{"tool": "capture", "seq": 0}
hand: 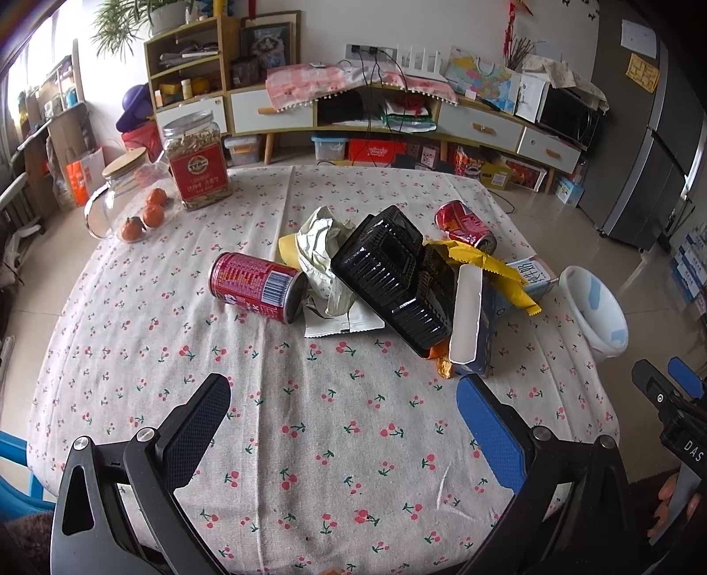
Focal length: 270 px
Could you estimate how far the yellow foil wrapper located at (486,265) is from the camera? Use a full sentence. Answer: The depth of the yellow foil wrapper located at (486,265) is 212 millimeters.
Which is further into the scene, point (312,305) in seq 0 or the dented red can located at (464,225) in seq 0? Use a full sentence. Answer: Between point (312,305) in seq 0 and the dented red can located at (464,225) in seq 0, the one lying at greater depth is the dented red can located at (464,225) in seq 0.
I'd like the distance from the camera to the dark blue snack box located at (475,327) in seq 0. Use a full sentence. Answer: Looking through the camera, the dark blue snack box located at (475,327) in seq 0 is about 193 millimeters away.
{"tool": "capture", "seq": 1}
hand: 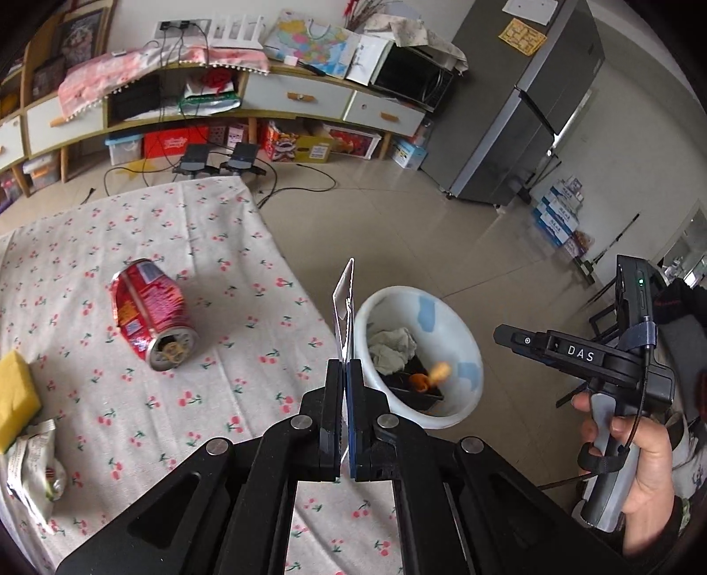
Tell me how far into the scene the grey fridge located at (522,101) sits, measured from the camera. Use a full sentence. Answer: From where the picture was taken, the grey fridge located at (522,101) is about 943 millimeters away.
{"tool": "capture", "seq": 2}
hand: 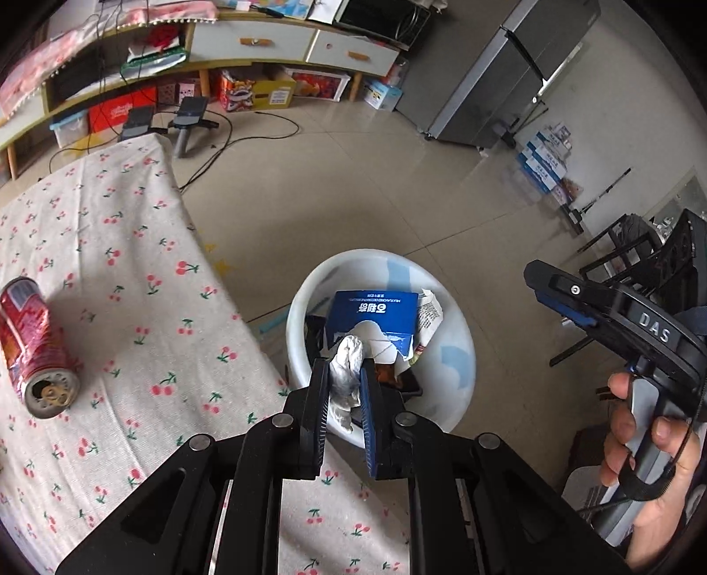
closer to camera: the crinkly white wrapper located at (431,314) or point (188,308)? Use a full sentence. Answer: Of the crinkly white wrapper located at (431,314) and point (188,308), nearest the camera position is point (188,308).
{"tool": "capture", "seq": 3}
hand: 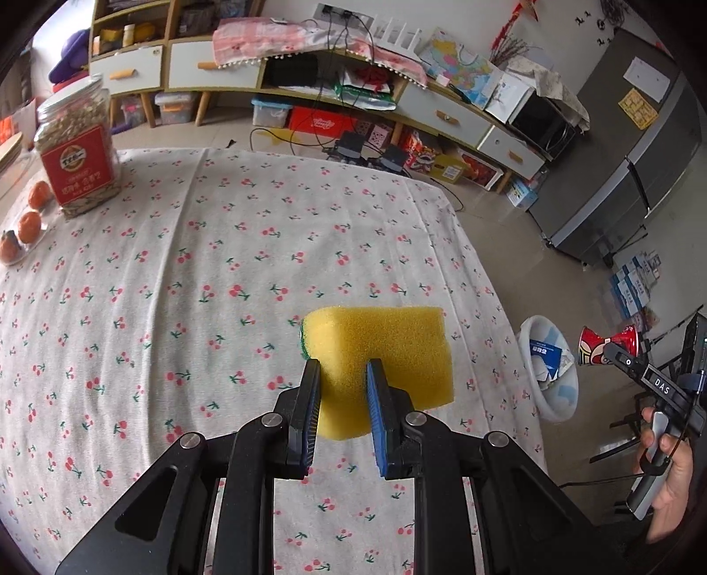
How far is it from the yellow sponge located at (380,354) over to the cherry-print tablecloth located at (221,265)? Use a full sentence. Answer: The cherry-print tablecloth located at (221,265) lies at a distance from the yellow sponge located at (380,354) of about 175 millimeters.
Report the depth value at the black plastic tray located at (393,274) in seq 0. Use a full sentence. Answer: From the lens, the black plastic tray located at (393,274) in seq 0 is about 193 millimeters away.
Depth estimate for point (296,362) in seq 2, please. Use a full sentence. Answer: The depth of point (296,362) in seq 2 is 183 millimeters.
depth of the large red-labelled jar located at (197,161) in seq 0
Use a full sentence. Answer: Judging by eye, the large red-labelled jar located at (197,161) in seq 0 is 321 millimeters from the camera.
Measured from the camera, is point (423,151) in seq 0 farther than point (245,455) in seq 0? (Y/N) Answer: Y
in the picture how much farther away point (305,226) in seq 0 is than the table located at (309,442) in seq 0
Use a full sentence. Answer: Depth-wise, point (305,226) in seq 0 exceeds the table located at (309,442) in seq 0 by 48 millimeters.
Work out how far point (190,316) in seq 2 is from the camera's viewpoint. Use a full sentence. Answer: Point (190,316) in seq 2 sits 165 millimeters from the camera.
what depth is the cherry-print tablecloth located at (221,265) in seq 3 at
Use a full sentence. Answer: From where the picture was taken, the cherry-print tablecloth located at (221,265) in seq 3 is about 227 millimeters away.
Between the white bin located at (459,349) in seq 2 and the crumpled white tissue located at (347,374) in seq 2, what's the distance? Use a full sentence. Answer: The distance separating the white bin located at (459,349) in seq 2 and the crumpled white tissue located at (347,374) in seq 2 is roughly 199 millimeters.
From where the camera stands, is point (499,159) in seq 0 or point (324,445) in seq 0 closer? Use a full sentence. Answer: Of point (499,159) in seq 0 and point (324,445) in seq 0, nearest the camera position is point (324,445) in seq 0.
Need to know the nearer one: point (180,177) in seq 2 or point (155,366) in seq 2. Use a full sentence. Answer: Weighing point (180,177) in seq 2 against point (155,366) in seq 2 for camera distance, the nearer is point (155,366) in seq 2.
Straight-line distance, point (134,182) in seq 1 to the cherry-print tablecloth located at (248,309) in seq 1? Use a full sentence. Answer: The vector from point (134,182) in seq 1 to the cherry-print tablecloth located at (248,309) in seq 1 has a length of 919 millimeters.
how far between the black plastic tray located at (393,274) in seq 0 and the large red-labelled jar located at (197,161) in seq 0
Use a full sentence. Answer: Measured in 3D, the distance from the black plastic tray located at (393,274) in seq 0 to the large red-labelled jar located at (197,161) in seq 0 is 340 millimeters.
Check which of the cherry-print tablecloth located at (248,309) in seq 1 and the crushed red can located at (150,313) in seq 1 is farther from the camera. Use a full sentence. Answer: Between the cherry-print tablecloth located at (248,309) in seq 1 and the crushed red can located at (150,313) in seq 1, the greater distance from the camera belongs to the cherry-print tablecloth.
